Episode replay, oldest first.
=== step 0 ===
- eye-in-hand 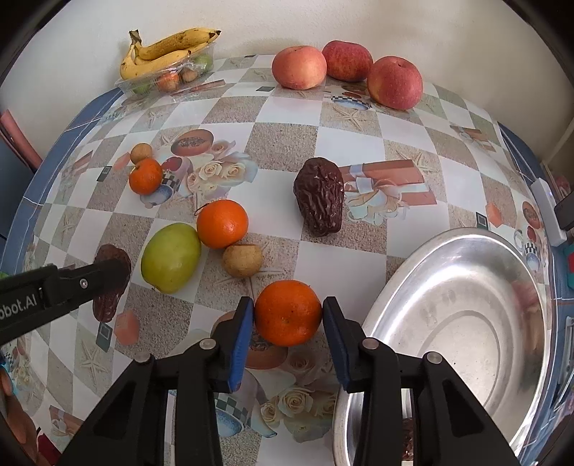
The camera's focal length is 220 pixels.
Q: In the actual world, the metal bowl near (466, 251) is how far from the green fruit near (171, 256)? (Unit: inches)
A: 8.5
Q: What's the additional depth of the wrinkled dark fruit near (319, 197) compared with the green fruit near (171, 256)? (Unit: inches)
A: 0.8
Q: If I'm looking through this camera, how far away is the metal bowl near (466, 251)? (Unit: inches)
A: 5.2
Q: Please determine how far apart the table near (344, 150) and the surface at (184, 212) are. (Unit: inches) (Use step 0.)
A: 6.2
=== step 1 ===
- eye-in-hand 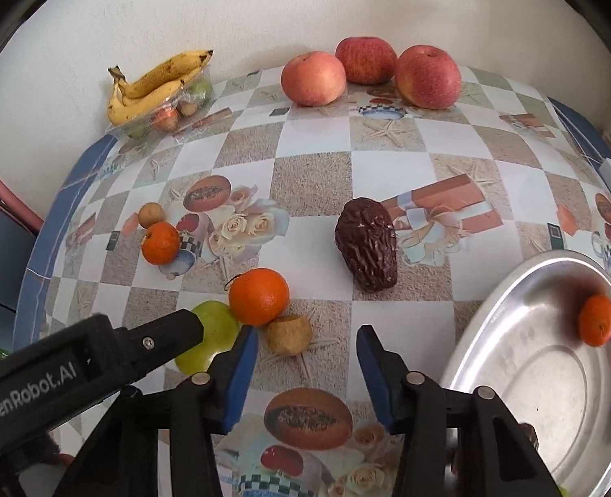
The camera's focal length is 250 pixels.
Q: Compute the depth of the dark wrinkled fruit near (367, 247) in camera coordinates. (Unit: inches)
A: 5.5
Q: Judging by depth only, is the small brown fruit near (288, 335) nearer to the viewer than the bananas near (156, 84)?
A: yes
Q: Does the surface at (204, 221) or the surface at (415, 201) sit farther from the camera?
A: surface at (204, 221)
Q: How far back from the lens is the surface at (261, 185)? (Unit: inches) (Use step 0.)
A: 7.2
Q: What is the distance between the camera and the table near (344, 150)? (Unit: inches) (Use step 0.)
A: 7.5
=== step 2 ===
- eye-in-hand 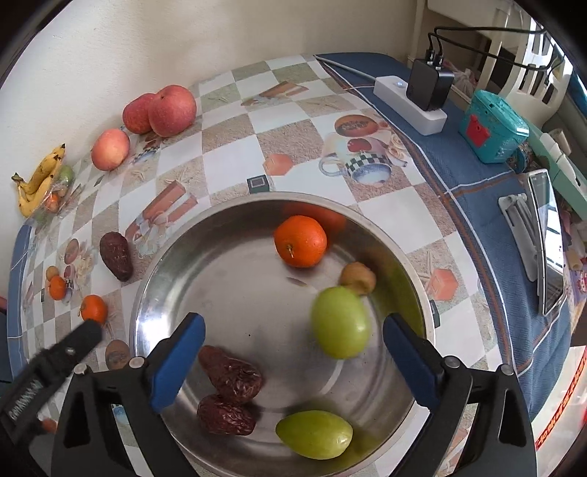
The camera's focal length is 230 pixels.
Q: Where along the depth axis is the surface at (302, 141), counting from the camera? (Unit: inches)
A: 9.0
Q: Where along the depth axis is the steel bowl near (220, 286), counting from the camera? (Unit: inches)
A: 7.5
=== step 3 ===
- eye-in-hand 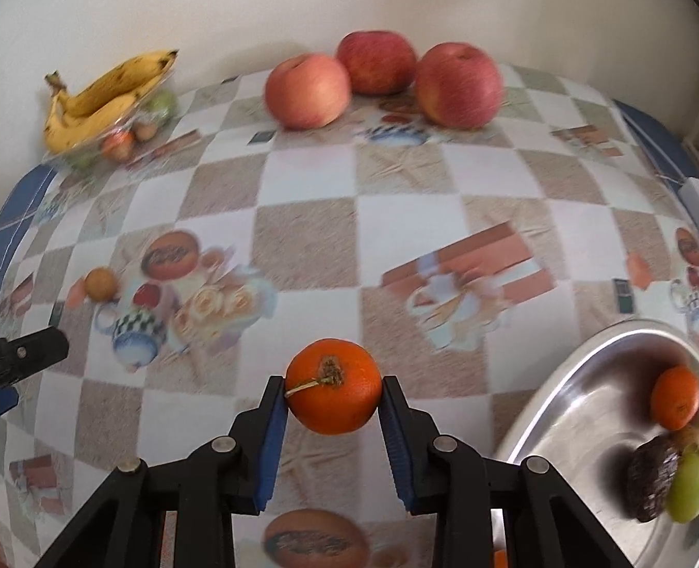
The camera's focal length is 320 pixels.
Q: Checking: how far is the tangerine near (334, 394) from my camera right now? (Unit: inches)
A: 4.0
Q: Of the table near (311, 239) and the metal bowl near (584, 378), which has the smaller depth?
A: metal bowl
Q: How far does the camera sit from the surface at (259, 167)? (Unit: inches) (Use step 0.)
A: 7.5
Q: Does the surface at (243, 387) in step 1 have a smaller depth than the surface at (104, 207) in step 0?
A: yes
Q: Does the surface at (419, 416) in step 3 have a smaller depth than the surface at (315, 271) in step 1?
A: yes
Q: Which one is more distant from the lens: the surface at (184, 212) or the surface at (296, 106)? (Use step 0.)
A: surface at (296, 106)
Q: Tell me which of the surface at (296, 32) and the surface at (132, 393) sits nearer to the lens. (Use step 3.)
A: surface at (132, 393)
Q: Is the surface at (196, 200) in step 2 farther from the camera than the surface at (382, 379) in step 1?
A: yes
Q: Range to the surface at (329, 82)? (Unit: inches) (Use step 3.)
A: 8.5
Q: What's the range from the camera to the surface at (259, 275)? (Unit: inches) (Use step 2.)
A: 7.5
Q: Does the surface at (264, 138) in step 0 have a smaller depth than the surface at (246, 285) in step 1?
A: no
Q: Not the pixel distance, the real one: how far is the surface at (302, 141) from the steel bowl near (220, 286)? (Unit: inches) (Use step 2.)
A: 6.9
